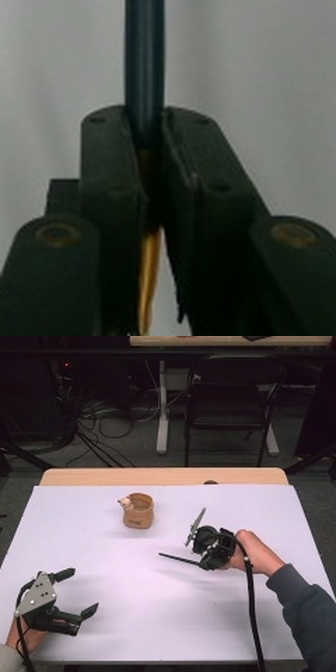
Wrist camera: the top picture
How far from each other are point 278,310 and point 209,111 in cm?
9.6

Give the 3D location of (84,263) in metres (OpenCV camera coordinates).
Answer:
(-0.010, 0.011, 0.064)

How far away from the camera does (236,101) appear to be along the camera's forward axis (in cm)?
15.6

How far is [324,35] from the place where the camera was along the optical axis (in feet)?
0.520

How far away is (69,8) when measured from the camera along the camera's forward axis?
14.4 centimetres

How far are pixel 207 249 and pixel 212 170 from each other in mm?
12

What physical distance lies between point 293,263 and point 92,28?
9.9 centimetres

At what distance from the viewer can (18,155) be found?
146 mm

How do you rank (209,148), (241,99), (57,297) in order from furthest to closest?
(241,99) > (209,148) > (57,297)

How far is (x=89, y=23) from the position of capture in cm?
14.6

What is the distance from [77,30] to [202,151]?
0.248ft

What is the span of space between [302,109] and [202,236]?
9.4 centimetres

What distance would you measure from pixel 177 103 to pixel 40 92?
39 mm

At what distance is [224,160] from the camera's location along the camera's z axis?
0.084m

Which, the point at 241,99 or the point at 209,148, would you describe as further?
the point at 241,99

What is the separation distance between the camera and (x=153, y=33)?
3.22 inches

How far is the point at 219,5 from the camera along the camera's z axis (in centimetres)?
15.2

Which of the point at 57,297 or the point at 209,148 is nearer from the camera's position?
the point at 57,297

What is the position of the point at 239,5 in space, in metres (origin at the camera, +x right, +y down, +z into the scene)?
(0.020, -0.046, 0.153)

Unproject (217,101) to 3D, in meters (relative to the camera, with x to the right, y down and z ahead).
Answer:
(0.014, -0.019, 0.155)

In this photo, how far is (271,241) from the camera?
0.242 ft

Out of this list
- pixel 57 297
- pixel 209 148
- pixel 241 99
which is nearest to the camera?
pixel 57 297
